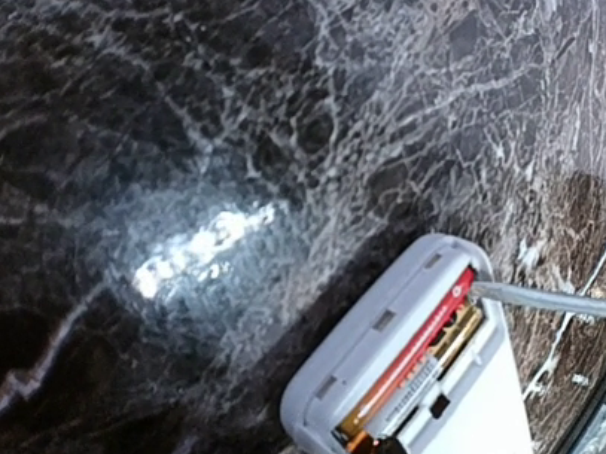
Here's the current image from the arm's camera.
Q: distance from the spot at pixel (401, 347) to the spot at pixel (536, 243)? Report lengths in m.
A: 0.086 m
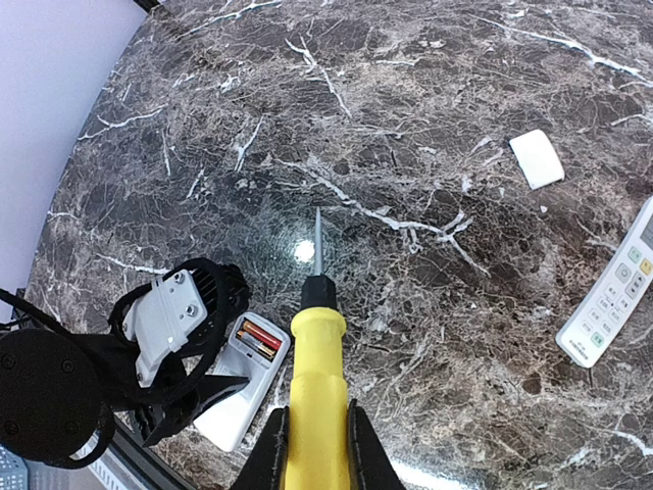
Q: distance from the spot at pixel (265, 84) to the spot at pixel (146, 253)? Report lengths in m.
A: 0.253 m
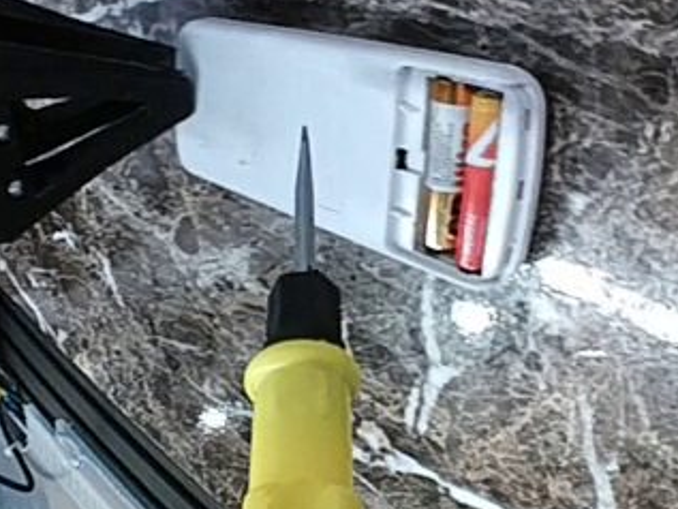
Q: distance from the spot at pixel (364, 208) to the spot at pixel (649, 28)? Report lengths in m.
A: 0.086 m
